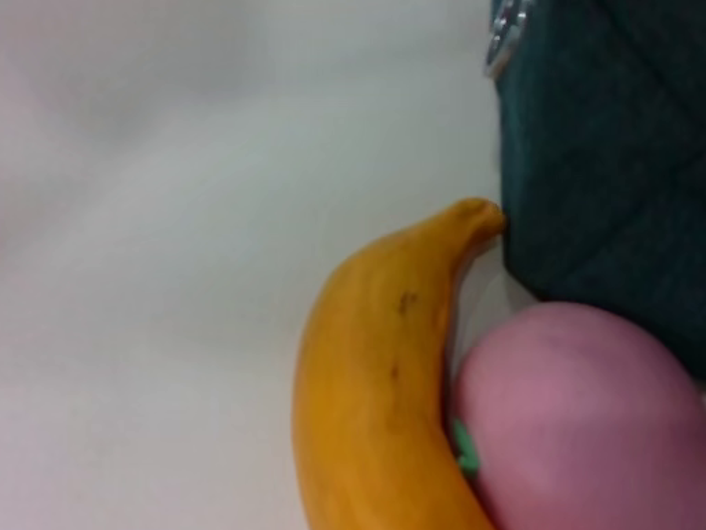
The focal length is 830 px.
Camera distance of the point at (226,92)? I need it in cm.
It's 23cm away.
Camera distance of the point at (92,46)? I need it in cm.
Depth: 24cm.
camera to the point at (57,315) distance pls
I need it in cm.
It's about 21cm away.
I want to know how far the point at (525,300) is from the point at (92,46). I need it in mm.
~140mm
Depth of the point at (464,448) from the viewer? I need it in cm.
Its depth is about 16cm.
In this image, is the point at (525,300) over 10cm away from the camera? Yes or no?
Yes
